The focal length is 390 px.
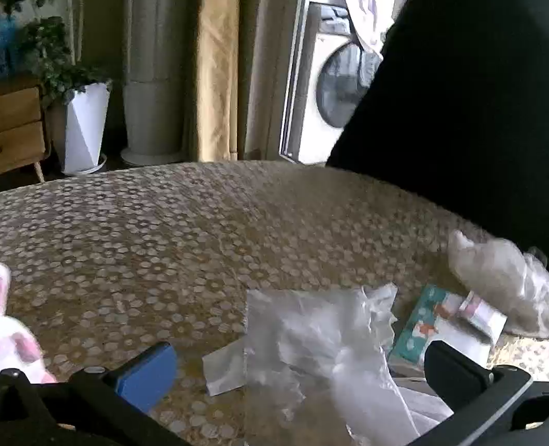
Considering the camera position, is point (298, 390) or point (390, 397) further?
point (298, 390)

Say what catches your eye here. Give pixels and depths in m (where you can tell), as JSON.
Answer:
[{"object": "teal packet", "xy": [429, 322], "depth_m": 0.330}, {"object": "clear bag", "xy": [305, 337]}, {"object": "desk", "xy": [160, 228], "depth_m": 0.466}]

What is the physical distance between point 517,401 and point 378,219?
476 millimetres

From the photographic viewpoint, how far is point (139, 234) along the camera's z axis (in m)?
0.451

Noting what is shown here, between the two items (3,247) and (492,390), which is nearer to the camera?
(492,390)

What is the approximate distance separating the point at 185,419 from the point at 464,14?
0.784 m

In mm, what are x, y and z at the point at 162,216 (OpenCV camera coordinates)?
(-146, -10, 490)

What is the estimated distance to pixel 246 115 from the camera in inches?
64.62

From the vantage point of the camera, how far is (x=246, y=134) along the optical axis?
5.530 feet

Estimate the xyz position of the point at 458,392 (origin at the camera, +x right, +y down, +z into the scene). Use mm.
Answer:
(52, 47, 93)

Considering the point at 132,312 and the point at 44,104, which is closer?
the point at 132,312

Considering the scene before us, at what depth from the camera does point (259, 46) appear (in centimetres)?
148.3

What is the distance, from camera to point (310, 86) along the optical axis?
5.625 feet

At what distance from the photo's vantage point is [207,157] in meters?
1.634

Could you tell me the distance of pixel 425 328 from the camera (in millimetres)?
325

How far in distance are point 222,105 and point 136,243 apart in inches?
49.00

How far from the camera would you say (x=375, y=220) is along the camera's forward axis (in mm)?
528

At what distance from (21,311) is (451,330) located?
418 mm
